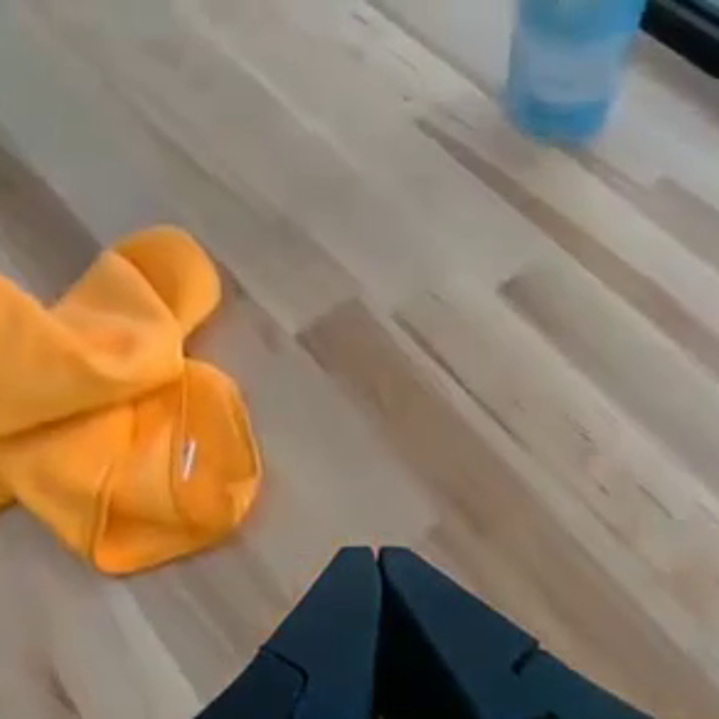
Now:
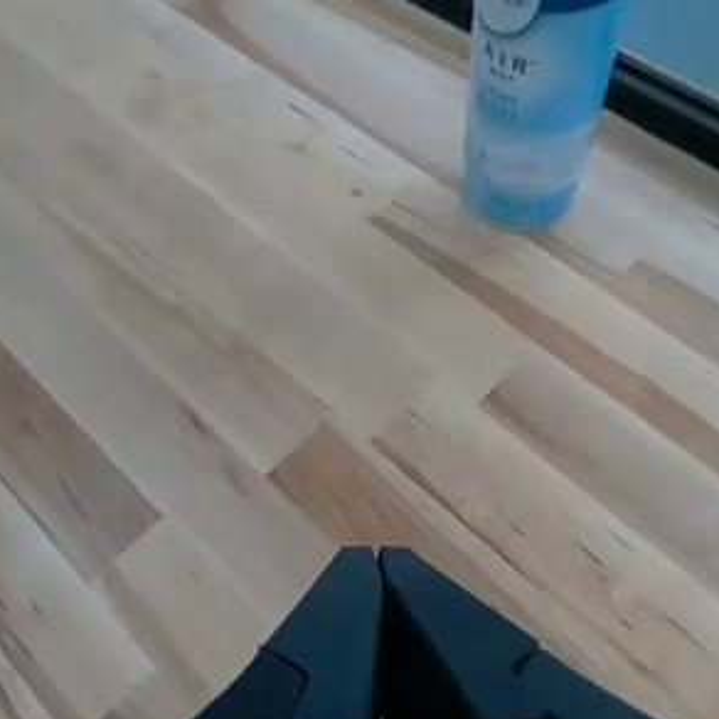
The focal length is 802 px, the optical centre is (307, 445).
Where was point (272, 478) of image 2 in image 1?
[299, 339]
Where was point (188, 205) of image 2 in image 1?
[248, 96]
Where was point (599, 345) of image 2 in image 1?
[612, 248]
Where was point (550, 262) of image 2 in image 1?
[579, 172]
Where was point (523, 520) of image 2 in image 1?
[522, 393]
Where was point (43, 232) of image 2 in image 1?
[113, 111]
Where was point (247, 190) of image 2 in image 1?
[304, 87]
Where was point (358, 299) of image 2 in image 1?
[395, 191]
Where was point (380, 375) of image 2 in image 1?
[407, 259]
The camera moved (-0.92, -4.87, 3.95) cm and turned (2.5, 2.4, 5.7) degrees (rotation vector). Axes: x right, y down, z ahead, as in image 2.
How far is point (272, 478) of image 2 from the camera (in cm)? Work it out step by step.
Same point in image 1: (299, 339)
Lens distortion: small
Without the rotation = (299, 339) rotated by (-2.5, -2.4, -5.7) degrees = (257, 377)
Disparity in y = 377 - 478 = -101 px
Pixels from centre = 377 - 445 = -68 px
Depth = (focal length · move down - pixels from centre · move ahead) / disparity = (802 · (-4.87) - (-68) · 3.95) / (-101) = (-3905.74 - (-268.6)) / (-101) = -3637.14 / (-101) = 36.0 cm
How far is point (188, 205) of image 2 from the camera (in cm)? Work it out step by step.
Same point in image 1: (248, 96)
Lens distortion: small
Without the rotation = (248, 96) rotated by (-2.5, -2.4, -5.7) degrees = (183, 144)
Disparity in y = 144 - 205 = -61 px
Pixels from centre = 144 - 445 = -301 px
Depth = (focal length · move down - pixels from centre · move ahead) / disparity = (802 · (-4.87) - (-301) · 3.95) / (-61) = (-3905.74 - (-1188.95)) / (-61) = -2716.79 / (-61) = 44.5 cm
